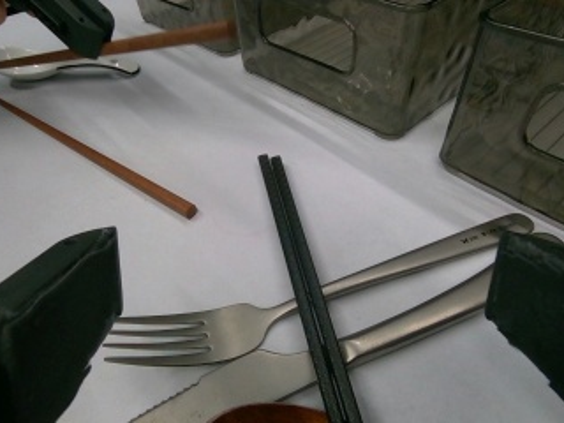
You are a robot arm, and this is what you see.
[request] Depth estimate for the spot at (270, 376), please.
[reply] I'd estimate 14.2 cm.
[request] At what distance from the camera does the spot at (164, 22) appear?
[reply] 36.8 cm from the camera.
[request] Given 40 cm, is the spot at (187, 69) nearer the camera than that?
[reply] yes
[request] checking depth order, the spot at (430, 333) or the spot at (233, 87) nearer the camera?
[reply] I'd say the spot at (430, 333).
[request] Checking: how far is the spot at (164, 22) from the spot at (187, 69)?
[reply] Approximately 8.8 cm.
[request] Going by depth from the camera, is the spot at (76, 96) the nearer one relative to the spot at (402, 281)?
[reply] no
